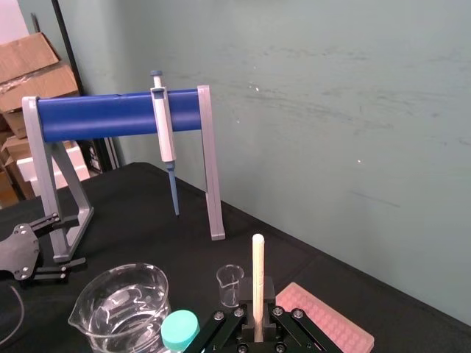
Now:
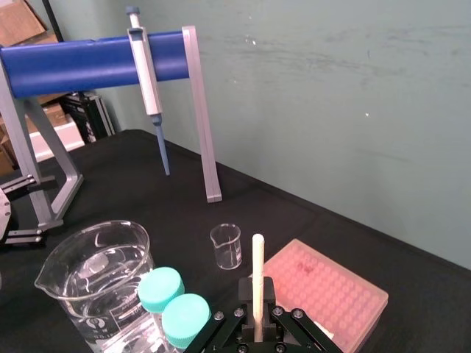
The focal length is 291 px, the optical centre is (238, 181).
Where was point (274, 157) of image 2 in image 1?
[273, 192]
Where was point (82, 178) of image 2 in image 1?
[93, 210]
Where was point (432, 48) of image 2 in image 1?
[415, 109]
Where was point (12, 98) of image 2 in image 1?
[43, 142]
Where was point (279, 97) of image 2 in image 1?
[279, 139]
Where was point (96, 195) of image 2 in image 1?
[107, 229]
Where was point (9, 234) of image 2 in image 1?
[37, 270]
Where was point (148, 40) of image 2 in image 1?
[167, 97]
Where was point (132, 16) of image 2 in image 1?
[155, 78]
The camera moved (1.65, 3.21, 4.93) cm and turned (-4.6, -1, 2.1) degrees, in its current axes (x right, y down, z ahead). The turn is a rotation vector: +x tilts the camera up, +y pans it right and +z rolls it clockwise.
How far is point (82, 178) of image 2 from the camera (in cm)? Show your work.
Match in image 1: (93, 210)
Lens distortion: small
Corrected for the turn = (93, 210) rotated by (4.6, 1, -2.1) degrees = (101, 192)
Shift in x = 101 - 82 = 19 px
Pixels from centre = 101 - 238 = -137 px
Depth = (focal length * move right - pixels from centre * move ahead) / shift = (291 * 1.65 - (-137) * 4.93) / 19 = (480.15 - (-675.41)) / 19 = 1155.56 / 19 = 60.8 cm
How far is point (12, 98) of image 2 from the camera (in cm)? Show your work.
Match in image 1: (43, 142)
Lens distortion: small
Corrected for the turn = (43, 142) rotated by (4.6, 1, -2.1) degrees = (46, 126)
Shift in x = 46 - 12 = 34 px
Pixels from centre = 46 - 238 = -192 px
Depth = (focal length * move right - pixels from centre * move ahead) / shift = (291 * 1.65 - (-192) * 4.93) / 34 = (480.15 - (-946.56)) / 34 = 1426.71 / 34 = 42.0 cm
